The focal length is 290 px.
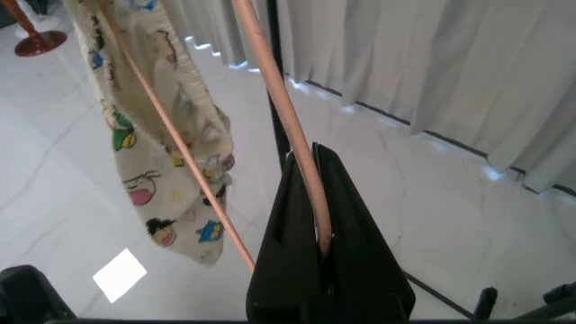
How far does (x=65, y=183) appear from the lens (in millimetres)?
1508

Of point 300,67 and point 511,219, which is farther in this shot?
point 300,67

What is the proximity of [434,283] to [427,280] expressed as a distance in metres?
0.02

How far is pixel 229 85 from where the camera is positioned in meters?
1.93

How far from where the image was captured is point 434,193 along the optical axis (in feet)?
4.24

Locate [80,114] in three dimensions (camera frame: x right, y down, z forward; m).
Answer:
(-1.331, -0.318, 1.861)

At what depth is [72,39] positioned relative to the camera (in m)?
2.53

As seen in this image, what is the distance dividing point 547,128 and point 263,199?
1.19 meters

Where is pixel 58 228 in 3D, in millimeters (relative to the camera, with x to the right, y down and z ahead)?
(-1055, 301, 1333)

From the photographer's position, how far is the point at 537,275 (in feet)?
3.43

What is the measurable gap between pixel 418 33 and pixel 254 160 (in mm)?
948

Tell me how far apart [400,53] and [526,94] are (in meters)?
0.52

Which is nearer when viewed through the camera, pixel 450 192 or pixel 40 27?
pixel 450 192

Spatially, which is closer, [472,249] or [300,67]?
[472,249]

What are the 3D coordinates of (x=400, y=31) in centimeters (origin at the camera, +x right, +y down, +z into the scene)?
(50.9, -58.0, 126.2)

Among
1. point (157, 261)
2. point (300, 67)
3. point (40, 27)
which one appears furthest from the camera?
point (40, 27)

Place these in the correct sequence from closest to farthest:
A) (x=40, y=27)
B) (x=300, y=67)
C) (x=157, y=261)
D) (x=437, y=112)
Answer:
(x=157, y=261) < (x=437, y=112) < (x=300, y=67) < (x=40, y=27)

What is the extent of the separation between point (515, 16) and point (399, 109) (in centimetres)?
63.3

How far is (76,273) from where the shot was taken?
1.19 meters

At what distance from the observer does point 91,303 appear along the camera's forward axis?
43.35 inches

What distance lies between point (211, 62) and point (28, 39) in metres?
1.87

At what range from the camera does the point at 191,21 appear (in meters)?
2.13

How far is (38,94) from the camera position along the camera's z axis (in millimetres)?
2047
